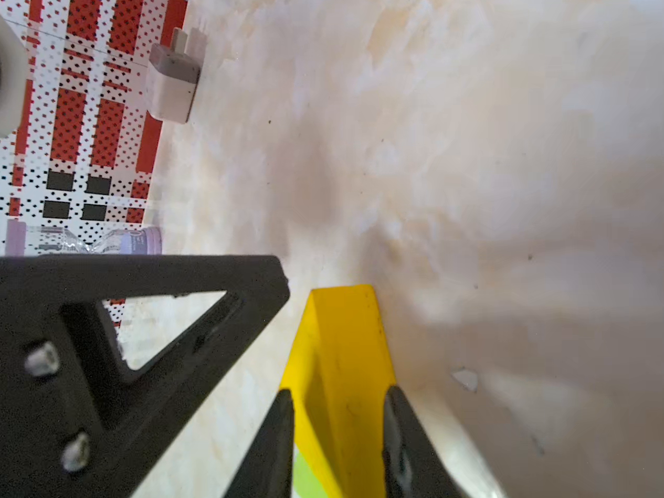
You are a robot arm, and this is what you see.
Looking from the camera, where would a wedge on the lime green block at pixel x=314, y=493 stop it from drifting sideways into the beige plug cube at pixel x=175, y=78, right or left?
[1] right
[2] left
2
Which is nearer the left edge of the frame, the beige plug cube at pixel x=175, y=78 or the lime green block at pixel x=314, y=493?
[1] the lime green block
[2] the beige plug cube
2
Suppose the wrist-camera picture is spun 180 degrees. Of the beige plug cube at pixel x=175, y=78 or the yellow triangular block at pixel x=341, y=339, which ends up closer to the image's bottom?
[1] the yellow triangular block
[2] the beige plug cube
2
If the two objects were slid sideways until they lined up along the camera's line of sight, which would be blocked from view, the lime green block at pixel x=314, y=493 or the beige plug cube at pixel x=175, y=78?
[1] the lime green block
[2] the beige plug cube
2
